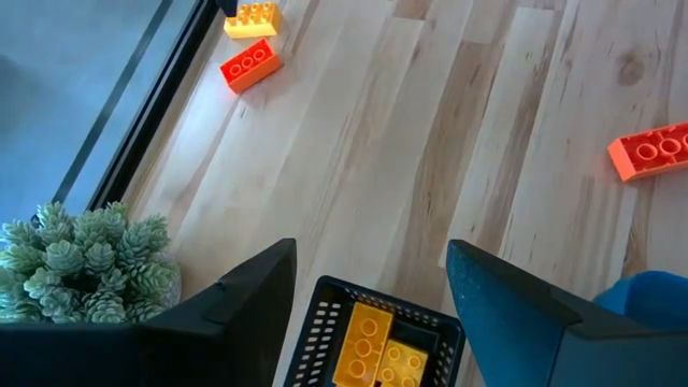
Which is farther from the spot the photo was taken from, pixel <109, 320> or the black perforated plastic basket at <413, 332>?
the black perforated plastic basket at <413, 332>

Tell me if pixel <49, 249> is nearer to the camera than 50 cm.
yep

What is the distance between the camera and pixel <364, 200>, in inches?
13.3 in

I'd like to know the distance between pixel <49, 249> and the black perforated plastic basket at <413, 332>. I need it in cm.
27.9 cm

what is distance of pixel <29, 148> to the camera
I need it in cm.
177.3 cm

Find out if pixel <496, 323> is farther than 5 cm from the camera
yep

